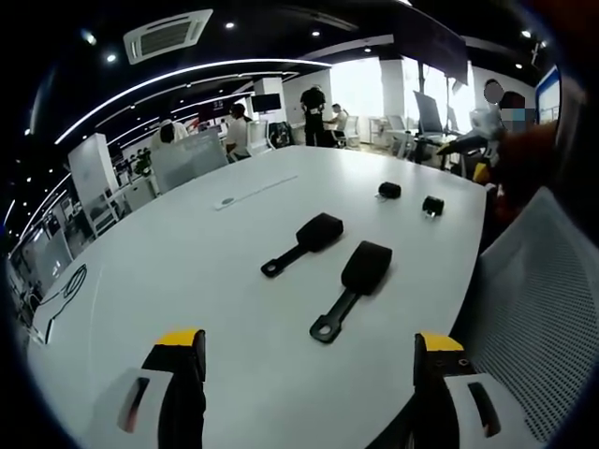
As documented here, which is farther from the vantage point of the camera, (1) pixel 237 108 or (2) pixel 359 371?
(1) pixel 237 108

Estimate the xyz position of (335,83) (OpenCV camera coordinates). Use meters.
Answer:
(0.643, -3.757, 3.759)

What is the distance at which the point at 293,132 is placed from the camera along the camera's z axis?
2.865 m

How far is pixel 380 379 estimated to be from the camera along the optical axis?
0.157 metres

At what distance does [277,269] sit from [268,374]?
159mm

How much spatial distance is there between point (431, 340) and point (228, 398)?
208 mm

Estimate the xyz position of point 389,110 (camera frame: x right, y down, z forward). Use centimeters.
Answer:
(164.6, -257.9, 320.8)

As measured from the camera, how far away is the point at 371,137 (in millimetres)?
3744

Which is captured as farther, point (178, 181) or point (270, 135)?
point (270, 135)

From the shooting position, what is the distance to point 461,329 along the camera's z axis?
0.179 meters

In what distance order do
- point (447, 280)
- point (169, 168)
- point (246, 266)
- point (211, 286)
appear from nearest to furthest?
1. point (447, 280)
2. point (211, 286)
3. point (246, 266)
4. point (169, 168)

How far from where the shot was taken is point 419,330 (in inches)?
7.61

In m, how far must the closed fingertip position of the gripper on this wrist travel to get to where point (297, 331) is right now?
0.118

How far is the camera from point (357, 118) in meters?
3.302

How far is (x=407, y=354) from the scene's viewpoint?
17.4 centimetres

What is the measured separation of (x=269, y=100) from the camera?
2.981m

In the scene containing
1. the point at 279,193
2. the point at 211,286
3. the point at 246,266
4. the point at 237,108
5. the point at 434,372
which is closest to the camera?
the point at 434,372

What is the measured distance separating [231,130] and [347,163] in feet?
6.702

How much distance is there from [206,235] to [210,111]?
3.474 m

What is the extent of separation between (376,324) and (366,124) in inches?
178.12

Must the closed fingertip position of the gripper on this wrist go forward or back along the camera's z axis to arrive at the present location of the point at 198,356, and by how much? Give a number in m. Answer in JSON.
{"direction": "back", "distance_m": 0.046}

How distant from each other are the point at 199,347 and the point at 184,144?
1194 mm

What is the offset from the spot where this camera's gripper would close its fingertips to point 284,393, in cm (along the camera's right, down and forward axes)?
(-2.9, 10.3, 4.2)

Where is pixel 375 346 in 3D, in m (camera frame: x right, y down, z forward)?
(0.075, 0.124, 0.190)

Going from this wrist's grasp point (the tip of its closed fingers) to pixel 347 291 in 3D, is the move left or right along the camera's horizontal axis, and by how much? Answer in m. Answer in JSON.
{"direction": "right", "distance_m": 0.047}

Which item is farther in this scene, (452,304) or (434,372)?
(452,304)

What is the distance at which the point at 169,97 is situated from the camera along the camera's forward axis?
349.5 centimetres
